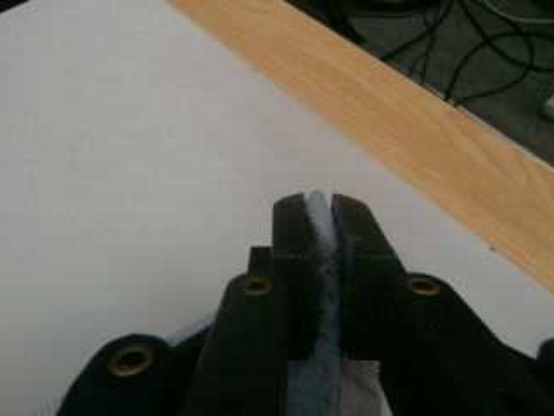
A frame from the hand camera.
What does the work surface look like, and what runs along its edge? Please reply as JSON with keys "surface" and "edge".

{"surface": "plain white or light grey", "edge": "light wood-look band"}

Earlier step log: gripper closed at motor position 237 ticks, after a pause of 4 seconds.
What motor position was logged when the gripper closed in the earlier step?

The gripper closed at a motor position of 237 ticks.

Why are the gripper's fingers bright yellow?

They aren't yellow; they're black.

depth from camera for the wooden strip near (468,163)
Give it in cm.

Roughly 26.5 cm.

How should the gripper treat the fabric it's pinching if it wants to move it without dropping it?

Keep the jaws closed and lift slowly.

